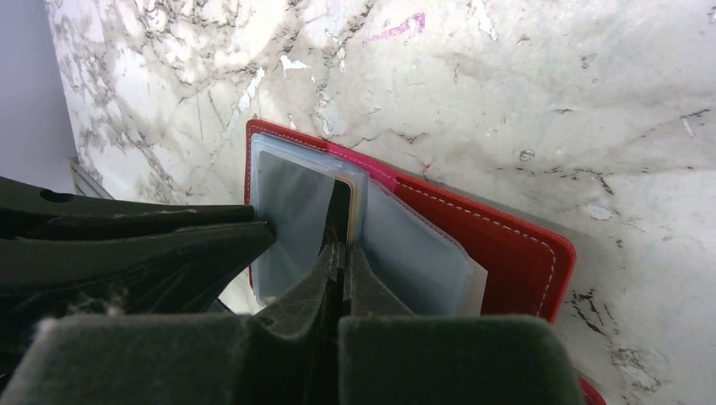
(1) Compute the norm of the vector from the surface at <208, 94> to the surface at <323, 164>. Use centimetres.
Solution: 11.1 centimetres
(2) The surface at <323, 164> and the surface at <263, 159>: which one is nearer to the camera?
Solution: the surface at <323, 164>
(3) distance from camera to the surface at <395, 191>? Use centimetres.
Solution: 13.6 centimetres
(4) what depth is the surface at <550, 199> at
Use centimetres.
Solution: 10.0 centimetres
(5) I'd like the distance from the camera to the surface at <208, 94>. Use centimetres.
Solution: 21.6 centimetres
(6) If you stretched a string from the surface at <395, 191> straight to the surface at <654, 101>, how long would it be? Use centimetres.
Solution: 7.8 centimetres
